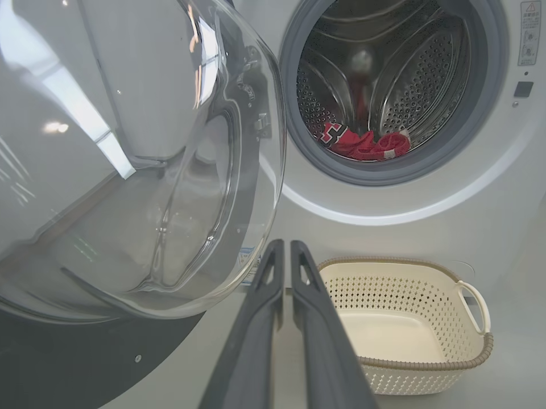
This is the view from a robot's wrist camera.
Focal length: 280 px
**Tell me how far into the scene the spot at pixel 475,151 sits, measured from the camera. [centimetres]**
Depth: 41.1cm.

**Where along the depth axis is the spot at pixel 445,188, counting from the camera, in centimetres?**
Around 45.4cm.

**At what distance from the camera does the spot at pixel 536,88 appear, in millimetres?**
That's 346mm.

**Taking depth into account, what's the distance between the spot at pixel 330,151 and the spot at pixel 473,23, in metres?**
Somewhere around 0.251m.

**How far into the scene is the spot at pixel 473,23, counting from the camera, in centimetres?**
It's about 34.7cm away.

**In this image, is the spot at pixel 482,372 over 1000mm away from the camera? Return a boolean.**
False

